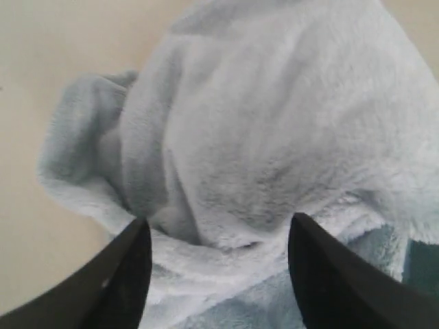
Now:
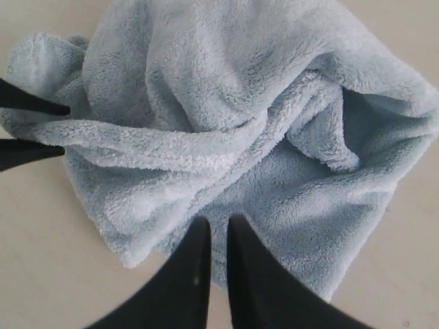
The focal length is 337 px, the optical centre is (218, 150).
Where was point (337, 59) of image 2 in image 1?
[380, 200]
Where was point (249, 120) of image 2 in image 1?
[258, 244]
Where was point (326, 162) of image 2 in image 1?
hidden
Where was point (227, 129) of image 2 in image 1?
[230, 249]
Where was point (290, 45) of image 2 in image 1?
[311, 168]
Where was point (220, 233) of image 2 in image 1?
out of view
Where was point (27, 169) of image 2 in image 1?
hidden
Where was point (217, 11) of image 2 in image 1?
[239, 90]
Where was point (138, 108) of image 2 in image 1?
[164, 174]
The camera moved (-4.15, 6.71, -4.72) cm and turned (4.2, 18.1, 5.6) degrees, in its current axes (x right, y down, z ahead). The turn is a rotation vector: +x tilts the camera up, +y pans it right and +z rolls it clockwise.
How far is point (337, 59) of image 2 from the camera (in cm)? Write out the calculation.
Same point in image 1: (380, 200)
Lens distortion: small
With the camera's turn undone = (380, 200) rotated by (-4.2, -18.1, -5.6) degrees = (269, 210)
Parallax in y = 210 - 59 = 151 px
Pixels from centre = 210 - 150 = 60 px
Depth = (focal length * move down - pixels from centre * move ahead) / parallax = (337 * 6.71 - 60 * (-4.72)) / 151 = (2261.27 - (-283.2)) / 151 = 2544.47 / 151 = 16.9 cm
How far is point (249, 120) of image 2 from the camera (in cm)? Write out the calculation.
Same point in image 1: (258, 244)
Lens distortion: small
With the camera's turn undone = (258, 244) rotated by (-4.2, -18.1, -5.6) degrees = (161, 273)
Parallax in y = 273 - 120 = 153 px
Pixels from centre = 273 - 150 = 123 px
Depth = (focal length * move down - pixels from centre * move ahead) / parallax = (337 * 6.71 - 123 * (-4.72)) / 153 = (2261.27 - (-580.56)) / 153 = 2841.83 / 153 = 18.6 cm
